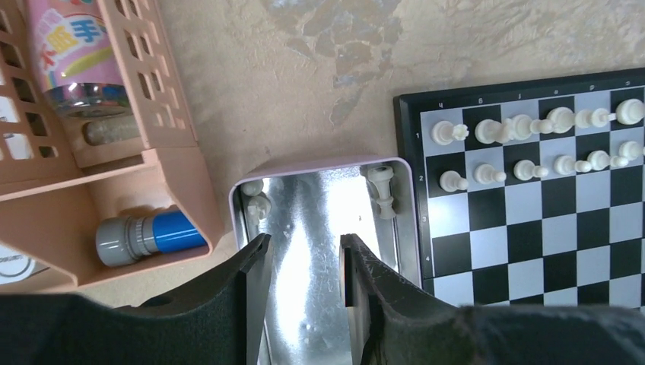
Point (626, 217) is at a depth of 27.3 cm.
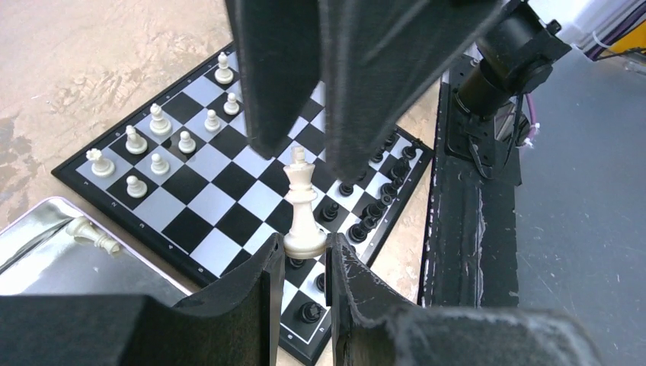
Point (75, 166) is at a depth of 29.0 cm.
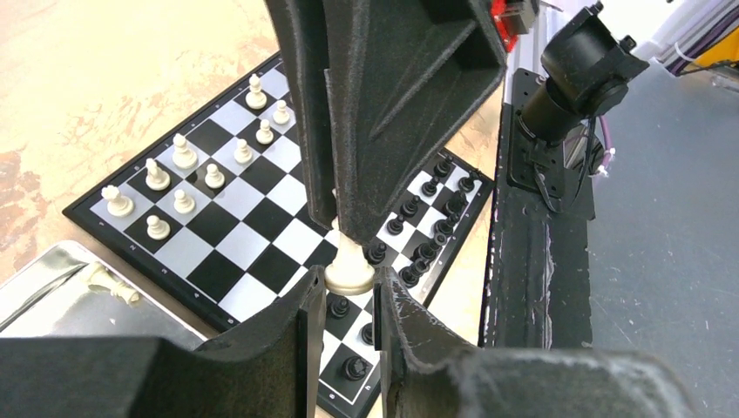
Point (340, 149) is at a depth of 11.4 cm.
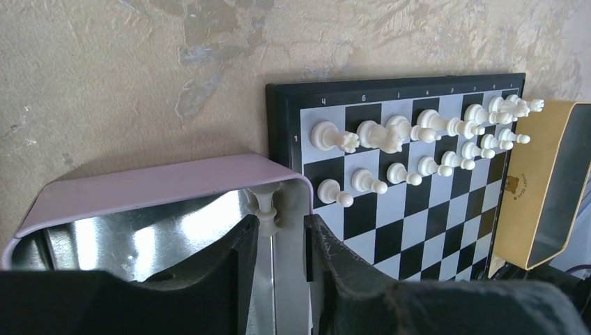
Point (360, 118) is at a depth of 19.6 cm.
